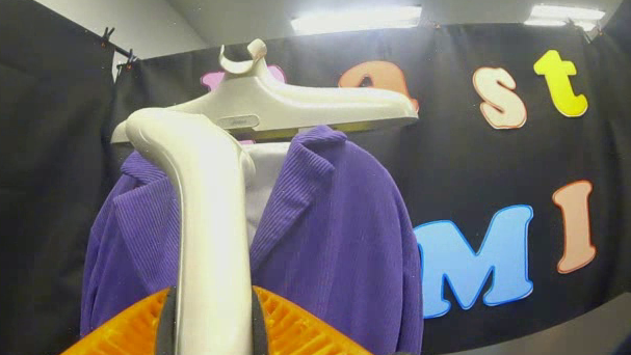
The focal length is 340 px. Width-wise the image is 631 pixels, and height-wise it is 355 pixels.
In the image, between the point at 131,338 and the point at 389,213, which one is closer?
the point at 131,338

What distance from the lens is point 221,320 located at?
0.102 metres

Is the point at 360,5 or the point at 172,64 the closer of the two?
the point at 172,64

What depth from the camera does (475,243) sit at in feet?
2.721

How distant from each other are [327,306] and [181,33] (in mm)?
3250

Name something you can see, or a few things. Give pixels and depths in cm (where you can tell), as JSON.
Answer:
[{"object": "purple corduroy jacket", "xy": [341, 243], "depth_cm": 30.7}, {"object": "garment steamer", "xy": [209, 251]}, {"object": "white shirt", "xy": [265, 169], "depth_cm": 33.8}, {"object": "white hanger", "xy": [280, 105]}]

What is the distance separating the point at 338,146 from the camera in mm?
338

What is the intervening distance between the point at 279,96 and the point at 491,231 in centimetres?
75.0

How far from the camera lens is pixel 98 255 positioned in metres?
0.316

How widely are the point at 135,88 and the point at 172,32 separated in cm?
204.0

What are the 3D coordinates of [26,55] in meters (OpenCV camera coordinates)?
(-0.800, -0.394, 0.647)

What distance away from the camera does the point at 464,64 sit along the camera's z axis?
0.985 meters

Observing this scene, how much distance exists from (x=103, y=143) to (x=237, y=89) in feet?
2.677

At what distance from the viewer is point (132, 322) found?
0.095 meters

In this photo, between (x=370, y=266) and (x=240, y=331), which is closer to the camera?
(x=240, y=331)

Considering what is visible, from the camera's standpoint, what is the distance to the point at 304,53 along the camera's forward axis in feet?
3.478

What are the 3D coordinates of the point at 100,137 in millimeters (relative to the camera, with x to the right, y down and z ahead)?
(-692, -140, 940)

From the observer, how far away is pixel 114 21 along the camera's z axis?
5.617ft
